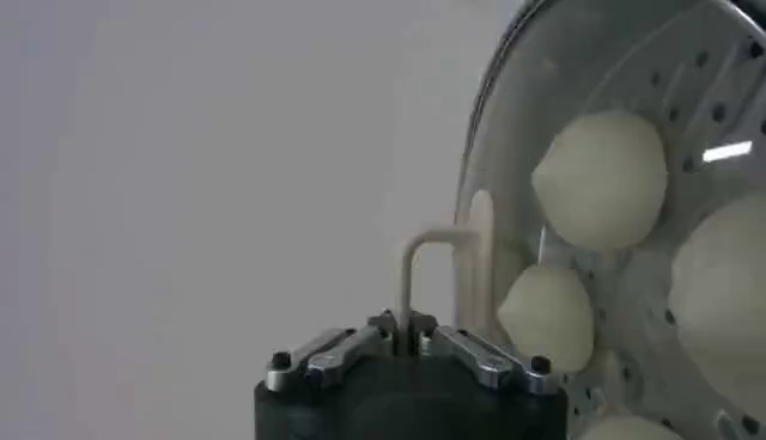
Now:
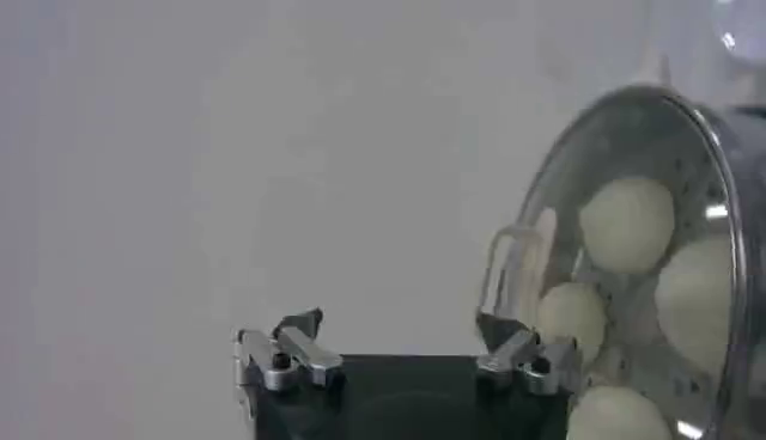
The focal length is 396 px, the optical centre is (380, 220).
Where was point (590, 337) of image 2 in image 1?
[575, 336]
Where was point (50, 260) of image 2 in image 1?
out of view
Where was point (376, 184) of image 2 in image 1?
[292, 177]
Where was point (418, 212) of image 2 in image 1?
[349, 199]
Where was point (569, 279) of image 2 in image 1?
[536, 263]
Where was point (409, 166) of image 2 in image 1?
[327, 146]
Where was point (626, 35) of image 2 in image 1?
out of view
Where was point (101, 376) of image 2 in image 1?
out of view
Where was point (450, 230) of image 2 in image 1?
[392, 211]
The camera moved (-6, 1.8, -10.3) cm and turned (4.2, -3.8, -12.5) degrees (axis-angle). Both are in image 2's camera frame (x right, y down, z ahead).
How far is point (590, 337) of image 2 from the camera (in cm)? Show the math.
Same point in image 1: (575, 336)
Lens distortion: small
Without the rotation = (575, 336) rotated by (-4.2, 3.8, 12.5) degrees = (579, 418)
Parallax in y = 418 - 337 = 81 px
Pixels from centre = 418 - 220 = 198 px
Depth = (focal length × move down - pixels from centre × move ahead) / parallax = (396 × 1.8 - 198 × (-10.3)) / 81 = (712.8 - (-2039.4)) / 81 = 2752.2 / 81 = 34.0 cm
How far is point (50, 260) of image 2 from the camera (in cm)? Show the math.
Same point in image 1: out of view, so can't triangulate
Depth ≈ 58.2 cm
